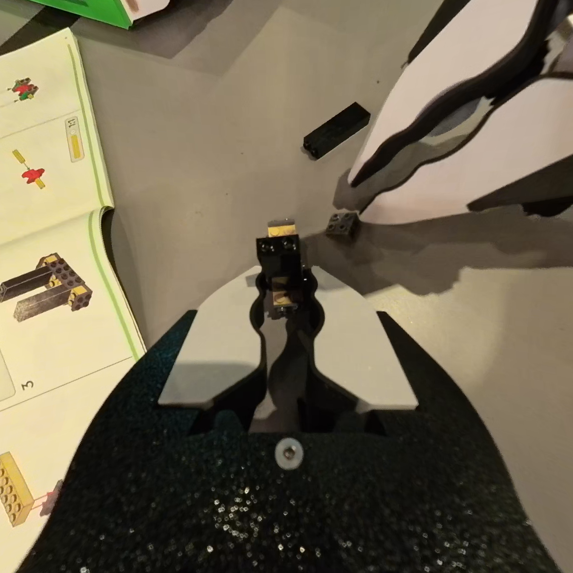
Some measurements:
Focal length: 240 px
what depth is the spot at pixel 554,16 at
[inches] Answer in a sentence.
The photo places the spot at pixel 554,16 at a depth of 3.4 inches.
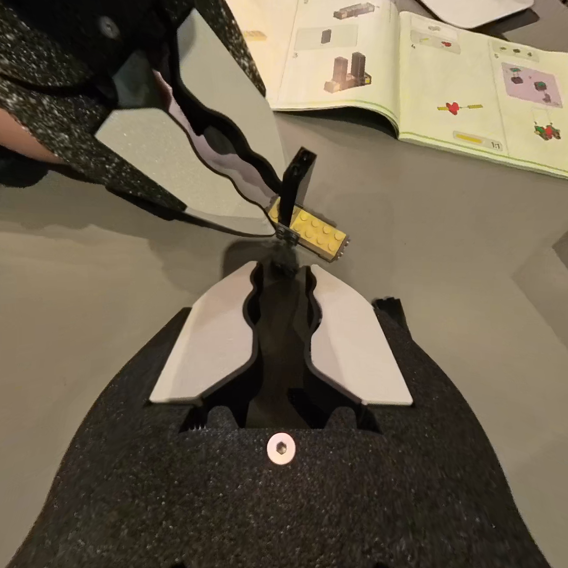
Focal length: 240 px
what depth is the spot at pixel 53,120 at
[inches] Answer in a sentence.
The photo places the spot at pixel 53,120 at a depth of 3.3 inches.
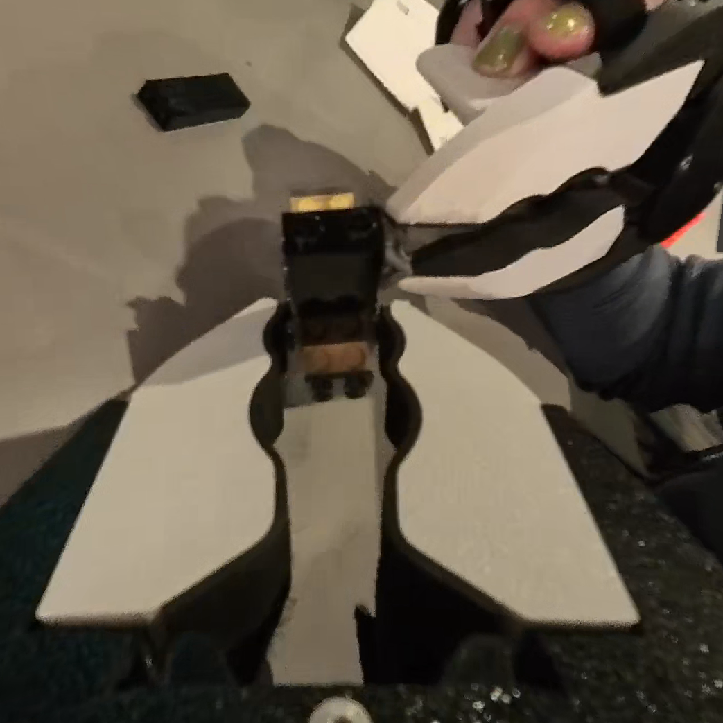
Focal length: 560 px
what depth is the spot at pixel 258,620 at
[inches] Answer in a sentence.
The photo places the spot at pixel 258,620 at a depth of 3.0 inches.
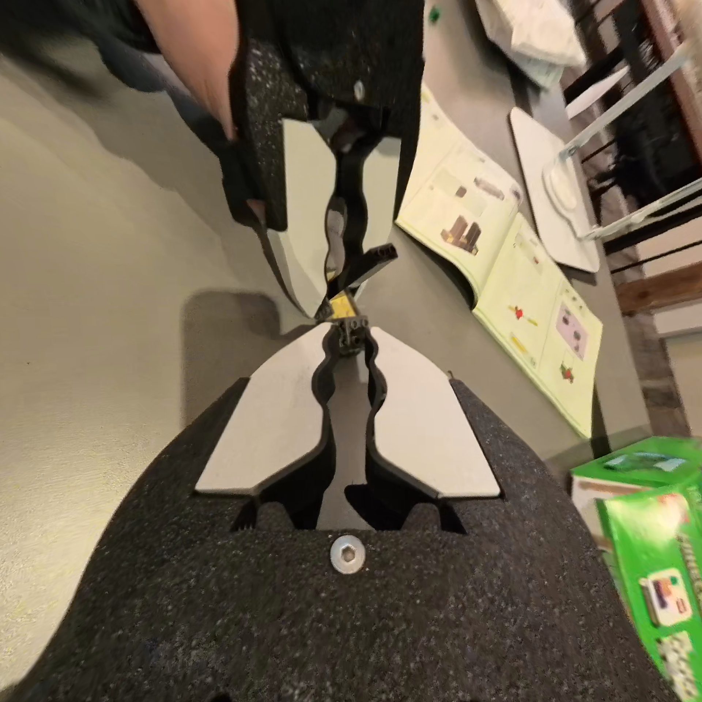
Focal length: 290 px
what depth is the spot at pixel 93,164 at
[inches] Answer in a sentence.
The photo places the spot at pixel 93,164 at a depth of 5.5 inches.
